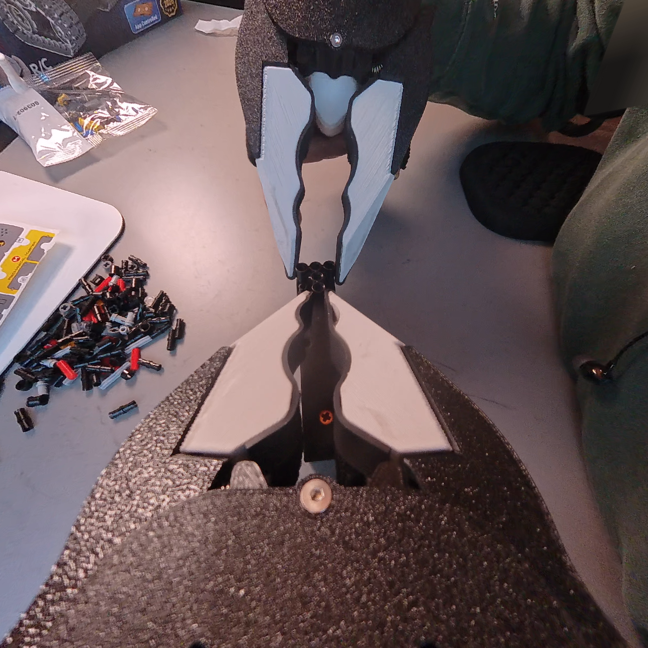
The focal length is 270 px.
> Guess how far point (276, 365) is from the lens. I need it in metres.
0.09 m.
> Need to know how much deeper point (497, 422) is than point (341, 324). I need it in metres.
0.09 m.
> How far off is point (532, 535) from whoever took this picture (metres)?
0.05 m.
